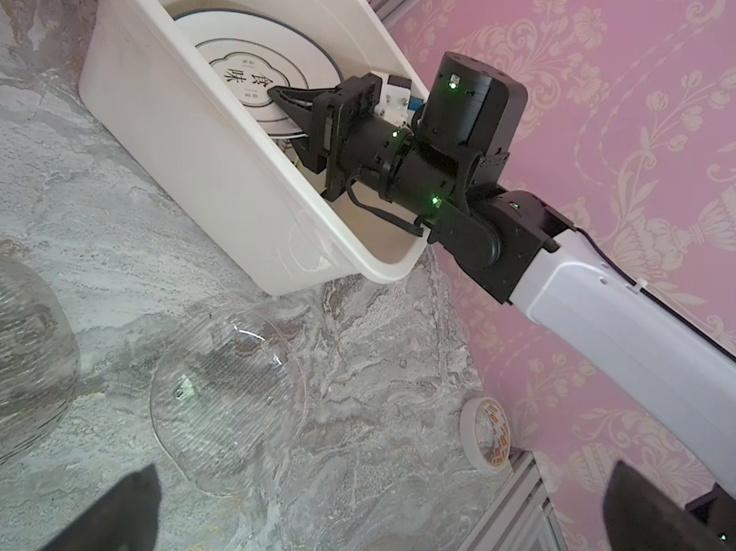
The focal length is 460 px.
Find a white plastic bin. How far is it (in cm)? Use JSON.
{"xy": [170, 147], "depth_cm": 39.7}
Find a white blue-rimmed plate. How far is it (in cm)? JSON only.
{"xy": [249, 61], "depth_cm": 46.2}
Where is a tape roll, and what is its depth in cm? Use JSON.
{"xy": [486, 433], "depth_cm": 65.6}
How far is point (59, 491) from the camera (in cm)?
33.5
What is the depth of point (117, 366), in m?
0.385
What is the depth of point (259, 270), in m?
0.471
